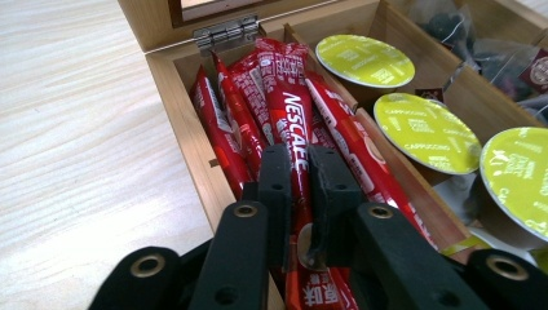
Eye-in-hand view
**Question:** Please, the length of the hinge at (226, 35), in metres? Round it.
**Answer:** Looks like 0.04 metres.

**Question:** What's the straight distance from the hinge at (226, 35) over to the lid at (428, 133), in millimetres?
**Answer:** Estimated: 114 millimetres.

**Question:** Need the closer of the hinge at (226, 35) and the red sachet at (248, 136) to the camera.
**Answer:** It looks like the red sachet is nearer.

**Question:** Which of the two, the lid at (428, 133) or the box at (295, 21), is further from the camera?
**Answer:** The farther one is the box.

